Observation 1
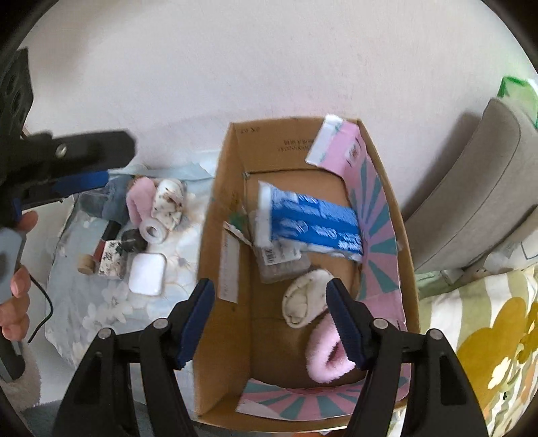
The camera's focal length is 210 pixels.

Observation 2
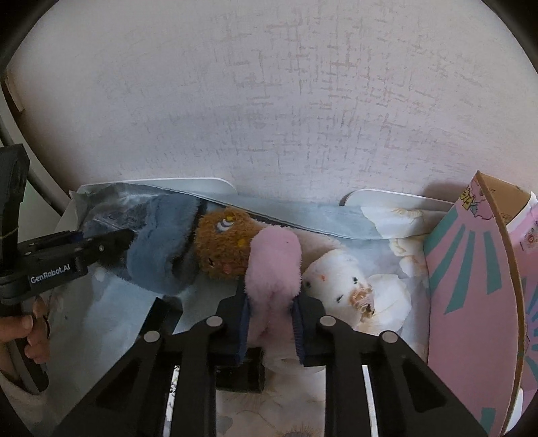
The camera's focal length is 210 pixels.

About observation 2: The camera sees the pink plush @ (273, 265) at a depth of 0.103 metres.
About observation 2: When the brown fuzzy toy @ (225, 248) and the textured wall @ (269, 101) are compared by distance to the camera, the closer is the textured wall.
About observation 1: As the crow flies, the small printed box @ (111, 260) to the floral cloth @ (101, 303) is 0.076 metres.
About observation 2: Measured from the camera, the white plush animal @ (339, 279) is 0.112 metres away.
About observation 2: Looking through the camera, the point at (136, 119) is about 0.130 metres away.
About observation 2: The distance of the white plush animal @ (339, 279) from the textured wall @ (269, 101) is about 0.117 metres.
